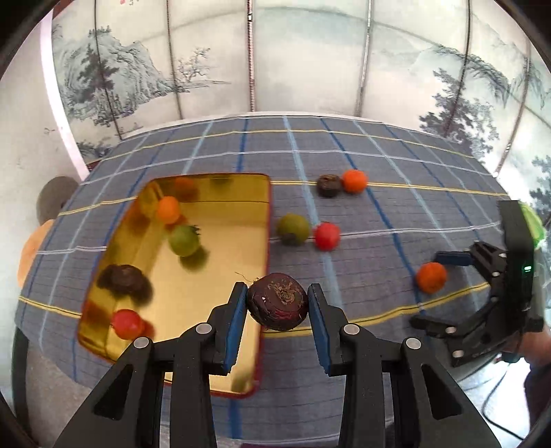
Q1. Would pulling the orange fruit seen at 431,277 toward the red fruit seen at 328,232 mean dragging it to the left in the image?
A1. yes

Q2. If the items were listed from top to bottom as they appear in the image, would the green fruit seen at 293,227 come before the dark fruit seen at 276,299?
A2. yes

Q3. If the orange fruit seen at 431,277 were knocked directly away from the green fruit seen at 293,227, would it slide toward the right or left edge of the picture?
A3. right

